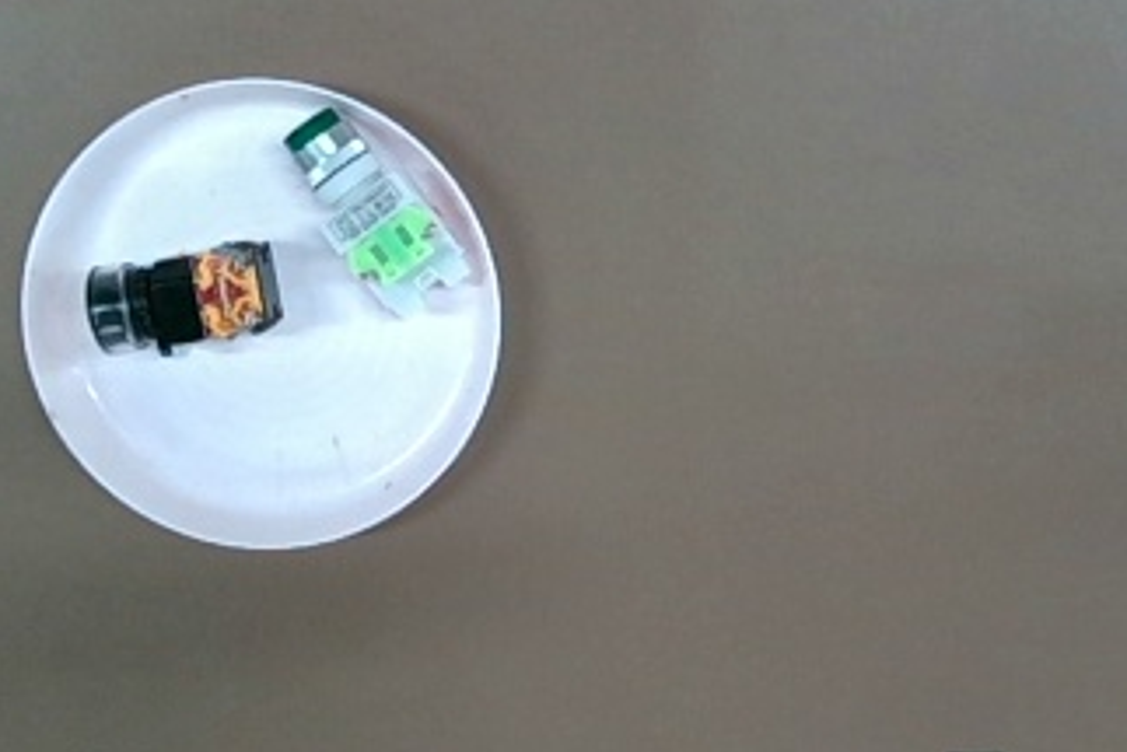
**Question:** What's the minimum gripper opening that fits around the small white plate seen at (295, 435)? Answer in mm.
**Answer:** That'd be about 186 mm.

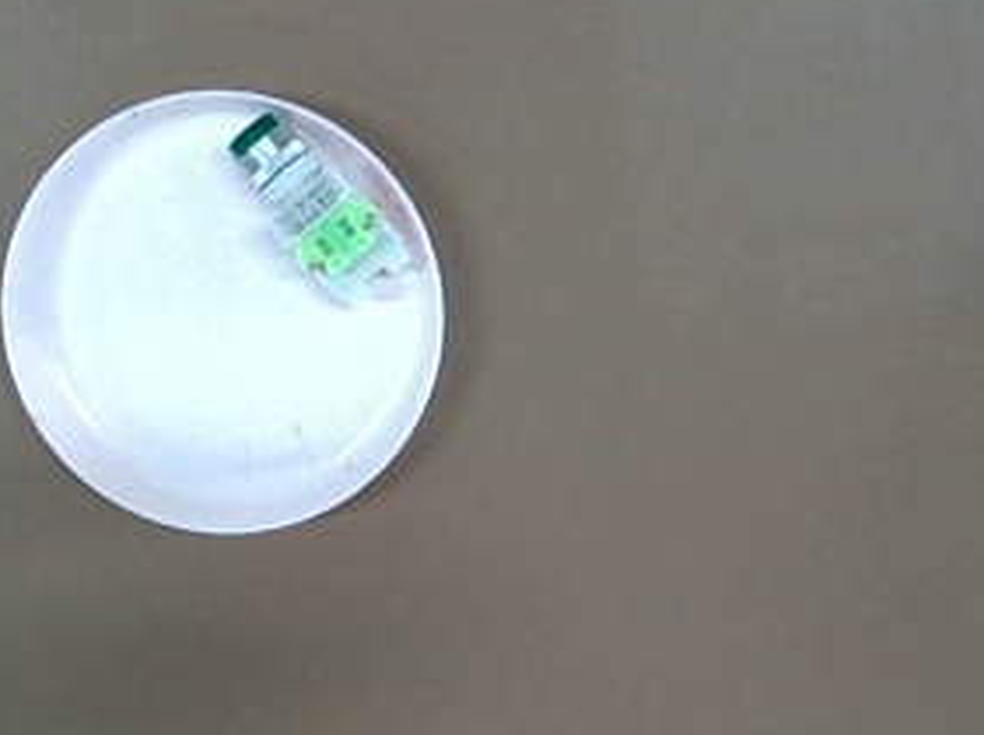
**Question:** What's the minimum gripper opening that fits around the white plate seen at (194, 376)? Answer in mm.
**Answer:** That'd be about 185 mm.

